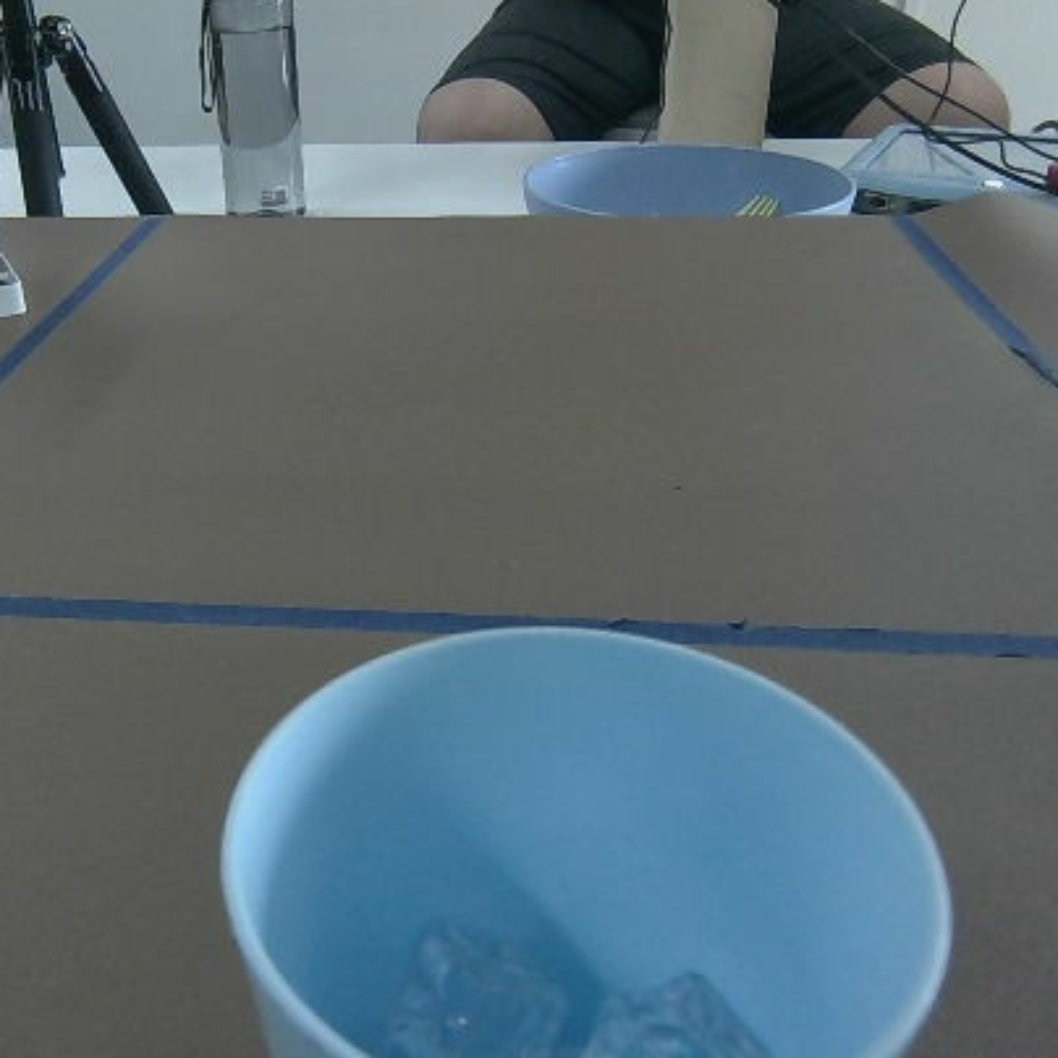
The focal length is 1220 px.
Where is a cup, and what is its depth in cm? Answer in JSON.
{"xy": [614, 802], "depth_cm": 17.2}
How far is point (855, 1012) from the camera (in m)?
0.149
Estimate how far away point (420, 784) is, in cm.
16.8
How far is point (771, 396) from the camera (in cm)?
44.8
